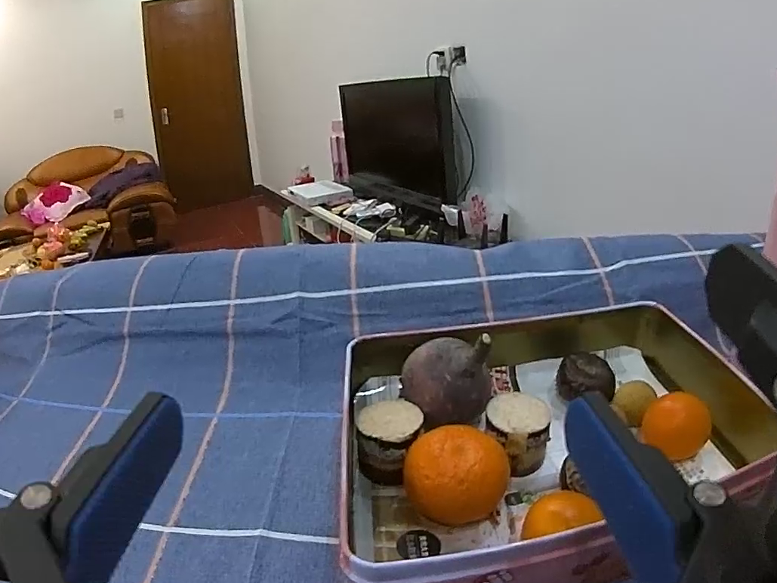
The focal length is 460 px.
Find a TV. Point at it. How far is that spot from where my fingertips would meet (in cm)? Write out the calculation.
Where the fingertips would meet: at (370, 385), depth: about 13.1 cm
TV: at (399, 131), depth: about 172.9 cm
Forward = object depth - fingertip depth = 172.9 - 13.1 = 159.8 cm
Right of the fingertips: about 10.8 cm
Down from the fingertips: about -54.8 cm
Distance = sqrt(forward^2 + right^2 + down^2) = sqrt(159.8^2 + 10.8^2 + (-54.8)^2) = 169.3 cm
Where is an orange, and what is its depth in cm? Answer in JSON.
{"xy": [454, 473], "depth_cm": 17.4}
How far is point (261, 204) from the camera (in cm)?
418.1
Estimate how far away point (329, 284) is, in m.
0.324
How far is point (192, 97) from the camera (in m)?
3.894
